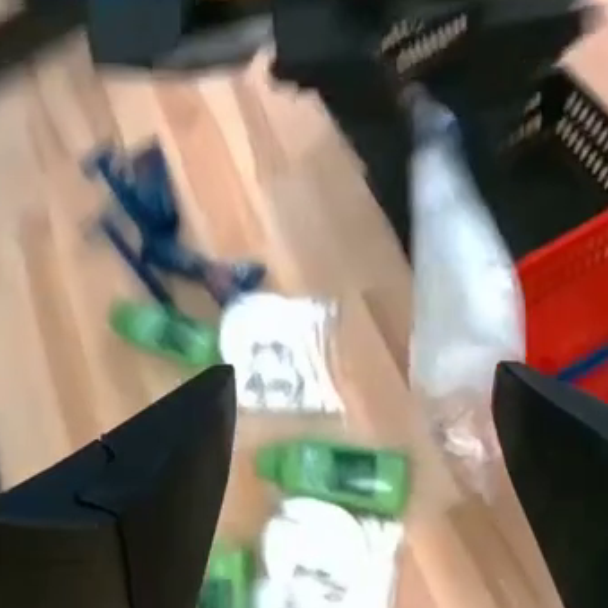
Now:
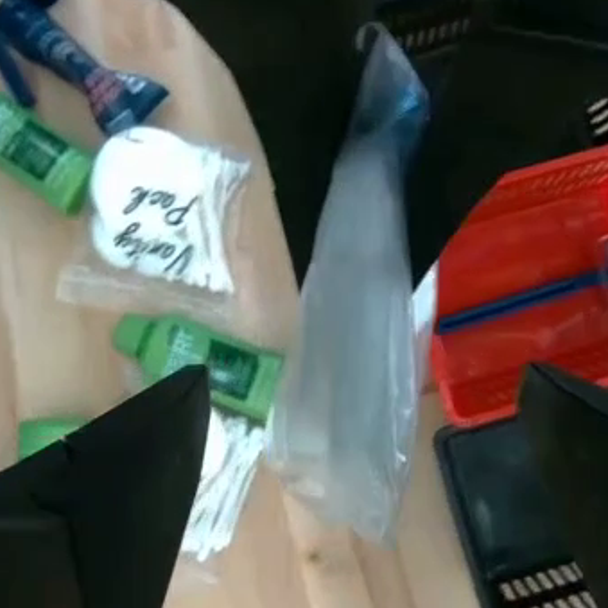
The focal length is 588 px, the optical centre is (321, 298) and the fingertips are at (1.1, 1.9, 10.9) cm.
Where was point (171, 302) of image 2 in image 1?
[297, 428]
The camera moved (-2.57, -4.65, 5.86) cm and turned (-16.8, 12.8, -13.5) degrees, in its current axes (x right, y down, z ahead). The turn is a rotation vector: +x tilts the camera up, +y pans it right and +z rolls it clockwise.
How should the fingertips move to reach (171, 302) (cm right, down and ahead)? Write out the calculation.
Match in image 1: (297, 428)
Lens distortion: small
Without the rotation = (297, 428) rotated by (16.8, -12.8, 13.5) degrees = (154, 231)
Disparity in y = 231 - 302 = -71 px
Pixels from centre = 231 - 298 = -67 px
Depth = (focal length * move down - pixels from centre * move ahead) / disparity = (588 * (-4.65) - (-67) * 5.86) / (-71) = (-2734.2 - (-392.62)) / (-71) = -2341.58 / (-71) = 33.0 cm
Right of the camera = (x - centre x) * depth / focal length = (171 - 321) * 33.0 / 588 = -8.4 cm
Down from the camera = (y - centre y) * depth / focal length = (302 - 298) * 33.0 / 588 = 0.2 cm
Offset = (right, down, depth) - fingertips = (-8.4, 0.2, 33.0) - (1.1, 1.9, 10.9) = (-9.5, -1.7, 22.1) cm
If I closed now, would that point be between the fingertips? no
